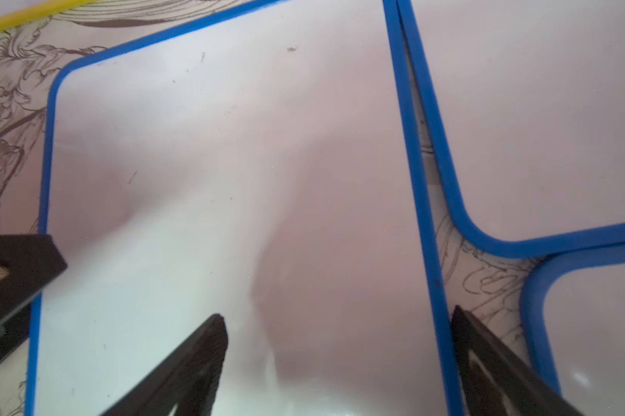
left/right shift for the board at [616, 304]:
4 inches to the right.
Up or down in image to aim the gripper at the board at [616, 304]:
Up.
